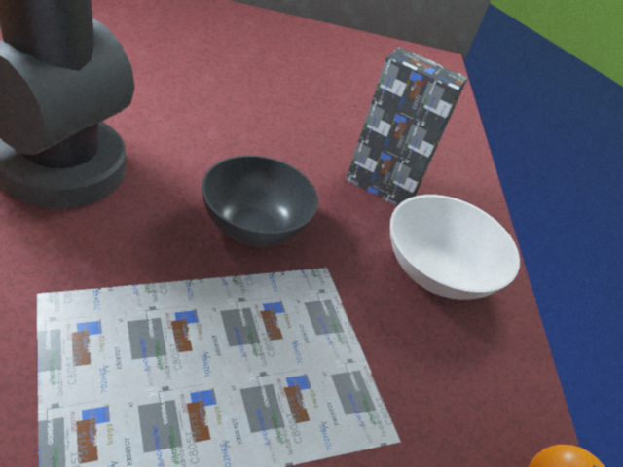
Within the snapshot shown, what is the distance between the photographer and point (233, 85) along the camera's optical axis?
0.91 meters

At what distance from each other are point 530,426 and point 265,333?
0.27 m

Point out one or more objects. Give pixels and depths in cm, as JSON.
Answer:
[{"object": "box", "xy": [404, 125], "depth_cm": 71.5}, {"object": "bowl", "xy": [258, 199], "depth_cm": 72.3}]

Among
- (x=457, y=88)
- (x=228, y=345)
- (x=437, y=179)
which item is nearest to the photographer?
(x=228, y=345)

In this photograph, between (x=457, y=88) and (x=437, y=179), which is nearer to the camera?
(x=457, y=88)

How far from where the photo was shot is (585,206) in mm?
2230

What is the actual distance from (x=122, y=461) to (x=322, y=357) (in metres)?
0.20

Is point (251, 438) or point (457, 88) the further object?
point (457, 88)

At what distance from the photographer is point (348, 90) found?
970 mm

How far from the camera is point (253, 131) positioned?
83.3 cm

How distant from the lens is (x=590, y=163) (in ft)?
8.08

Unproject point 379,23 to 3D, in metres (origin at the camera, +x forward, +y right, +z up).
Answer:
(1.130, 0.126, 0.392)

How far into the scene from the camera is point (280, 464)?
0.50 m

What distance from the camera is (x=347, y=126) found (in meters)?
0.89

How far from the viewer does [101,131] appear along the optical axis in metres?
0.71

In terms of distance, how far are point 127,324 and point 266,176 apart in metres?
0.25

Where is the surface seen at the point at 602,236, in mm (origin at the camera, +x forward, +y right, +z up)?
(2117, 1017, -12)

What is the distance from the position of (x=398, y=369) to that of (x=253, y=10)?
0.76 m
